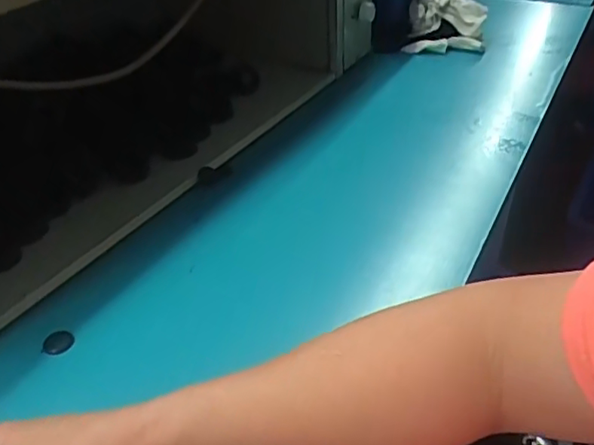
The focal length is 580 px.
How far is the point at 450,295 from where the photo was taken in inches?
12.89

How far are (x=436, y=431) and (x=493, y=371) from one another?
0.149 ft

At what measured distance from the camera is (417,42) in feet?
2.95

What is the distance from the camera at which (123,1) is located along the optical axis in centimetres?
99.8

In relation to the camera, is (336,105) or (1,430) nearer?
(1,430)

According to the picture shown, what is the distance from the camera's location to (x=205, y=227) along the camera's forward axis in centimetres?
64.1

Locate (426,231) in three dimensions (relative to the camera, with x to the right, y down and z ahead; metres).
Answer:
(0.231, 0.016, 1.048)

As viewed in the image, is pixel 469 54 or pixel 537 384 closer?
pixel 537 384

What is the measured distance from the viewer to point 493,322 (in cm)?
30.2

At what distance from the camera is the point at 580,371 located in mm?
266

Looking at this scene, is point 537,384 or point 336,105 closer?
point 537,384

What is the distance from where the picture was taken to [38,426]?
11.26 inches

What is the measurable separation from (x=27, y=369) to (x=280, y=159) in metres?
0.46

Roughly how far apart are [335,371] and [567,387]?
0.12 metres

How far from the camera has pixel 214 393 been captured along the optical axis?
30.7 cm

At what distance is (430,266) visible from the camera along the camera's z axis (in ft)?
3.42

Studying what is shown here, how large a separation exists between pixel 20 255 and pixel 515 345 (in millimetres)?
428

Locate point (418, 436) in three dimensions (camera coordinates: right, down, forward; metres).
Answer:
(0.065, 0.115, 0.315)

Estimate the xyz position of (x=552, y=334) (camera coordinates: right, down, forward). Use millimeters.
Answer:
(127, 56, 292)

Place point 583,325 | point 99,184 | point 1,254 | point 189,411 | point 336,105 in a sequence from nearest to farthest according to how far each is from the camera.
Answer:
point 583,325
point 189,411
point 1,254
point 99,184
point 336,105

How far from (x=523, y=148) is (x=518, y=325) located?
369 millimetres

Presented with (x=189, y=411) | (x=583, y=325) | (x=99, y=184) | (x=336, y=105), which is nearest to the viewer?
(x=583, y=325)

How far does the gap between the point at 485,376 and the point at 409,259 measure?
740 millimetres
